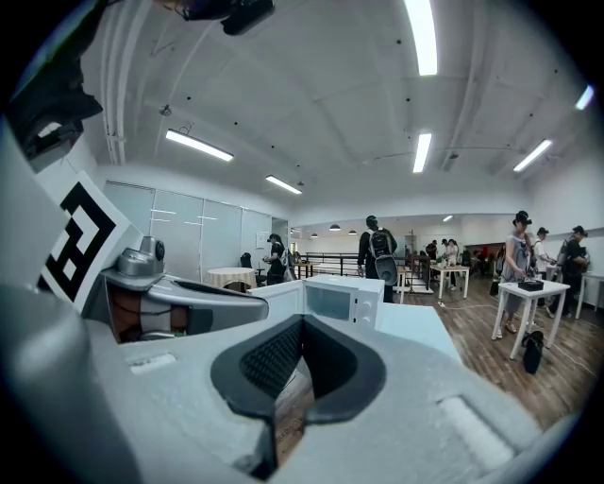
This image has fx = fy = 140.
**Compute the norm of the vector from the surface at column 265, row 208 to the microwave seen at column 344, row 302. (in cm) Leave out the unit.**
401

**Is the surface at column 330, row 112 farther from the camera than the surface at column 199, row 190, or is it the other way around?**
surface at column 199, row 190

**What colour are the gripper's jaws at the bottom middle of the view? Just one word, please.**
Black

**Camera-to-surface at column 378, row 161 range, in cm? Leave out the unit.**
323

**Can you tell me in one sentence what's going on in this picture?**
A wide fisheye view past a gripper shows a bright room with a wooden floor, where several people stand around, some of them at white tables.

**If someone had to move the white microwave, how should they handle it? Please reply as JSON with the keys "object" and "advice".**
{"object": "white microwave", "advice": "Make sure it is unplugged and the door is shut, then support it from underneath on both sides and keep it level."}

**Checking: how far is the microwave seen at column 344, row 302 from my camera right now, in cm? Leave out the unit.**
84

